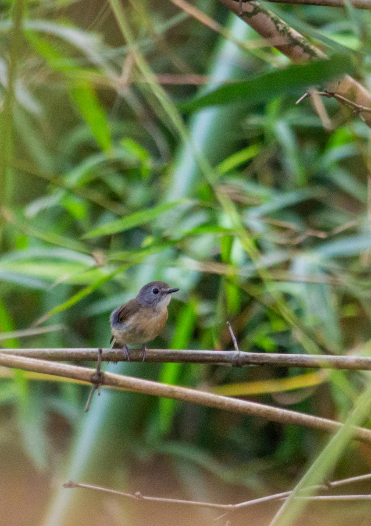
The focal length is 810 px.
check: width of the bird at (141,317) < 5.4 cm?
yes

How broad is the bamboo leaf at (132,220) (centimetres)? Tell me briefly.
The real-world width of the bamboo leaf at (132,220) is close to 1.1 cm.

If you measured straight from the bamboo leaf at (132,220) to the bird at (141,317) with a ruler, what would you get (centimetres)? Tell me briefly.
The straight-line distance between the bamboo leaf at (132,220) and the bird at (141,317) is 9.5 cm.

